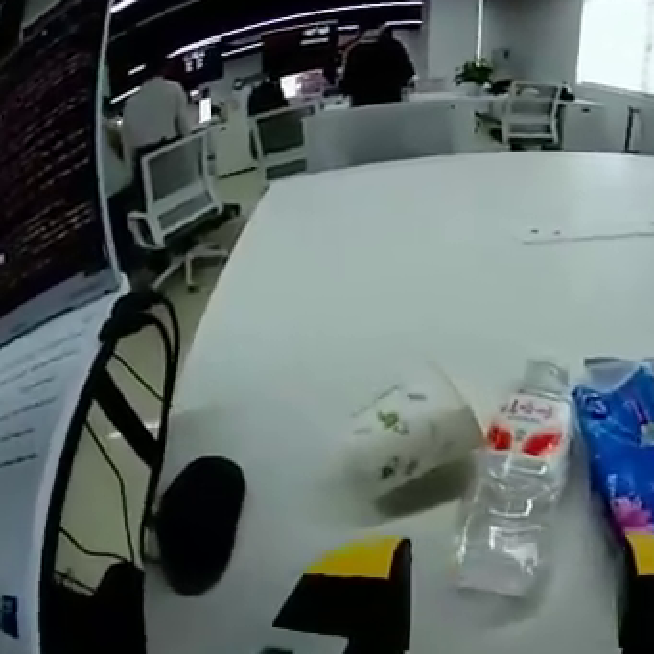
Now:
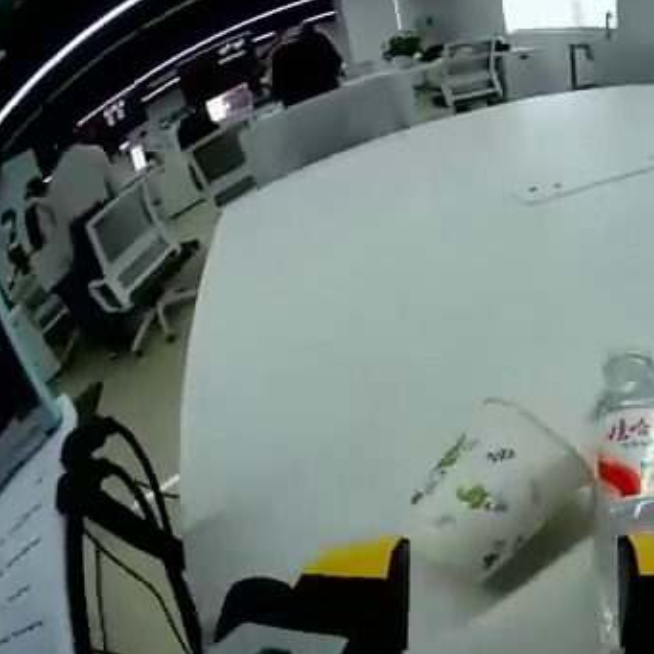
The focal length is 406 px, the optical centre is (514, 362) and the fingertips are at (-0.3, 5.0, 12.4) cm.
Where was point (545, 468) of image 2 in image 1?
[444, 415]
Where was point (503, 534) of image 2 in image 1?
[401, 453]
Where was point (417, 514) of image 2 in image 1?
[347, 427]
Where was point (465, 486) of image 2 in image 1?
[384, 411]
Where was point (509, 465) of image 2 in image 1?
[420, 405]
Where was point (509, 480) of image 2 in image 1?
[416, 415]
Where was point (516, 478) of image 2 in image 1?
[422, 415]
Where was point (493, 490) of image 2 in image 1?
[403, 418]
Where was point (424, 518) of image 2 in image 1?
[350, 429]
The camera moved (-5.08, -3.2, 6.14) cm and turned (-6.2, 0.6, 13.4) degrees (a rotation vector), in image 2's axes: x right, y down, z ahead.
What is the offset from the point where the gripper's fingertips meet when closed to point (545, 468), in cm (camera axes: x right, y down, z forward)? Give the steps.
Match in image 1: (444, 415)
Lens distortion: small
Corrected for the turn = (444, 415) rotated by (6.2, -0.6, -13.4) degrees = (449, 386)
Disparity in x = 449 - 545 = -96 px
Pixels from centre = 449 - 514 = -65 px
Depth = (focal length * move right - pixels from centre * move ahead) / disparity = (406 * (-5.08) - (-65) * 6.14) / (-96) = (-2062.48 - (-399.1)) / (-96) = -1663.38 / (-96) = 17.3 cm
Right of the camera: about 1.3 cm
Down from the camera: about 4.7 cm
From the fingertips = (right, down, depth) - fingertips = (1.3, 4.7, 17.3) - (-0.3, 5.0, 12.4) = (1.6, -0.3, 4.9) cm
If I closed now, would that point be between the fingertips? no
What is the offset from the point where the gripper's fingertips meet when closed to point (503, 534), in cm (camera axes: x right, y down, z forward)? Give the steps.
Match in image 1: (401, 453)
Lens distortion: small
Corrected for the turn = (401, 453) rotated by (6.2, -0.6, -13.4) degrees = (418, 432)
Disparity in y = 432 - 534 = -102 px
Pixels from centre = 432 - 362 = 70 px
Depth = (focal length * move down - pixels from centre * move ahead) / disparity = (406 * (-3.2) - 70 * 6.14) / (-102) = (-1299.2 - 429.8) / (-102) = -1729 / (-102) = 17.0 cm
Right of the camera: about -0.5 cm
Down from the camera: about 7.7 cm
From the fingertips = (right, down, depth) - fingertips = (-0.5, 7.7, 17.0) - (-0.3, 5.0, 12.4) = (-0.2, 2.7, 4.6) cm
If I closed now, would that point be between the fingertips? no
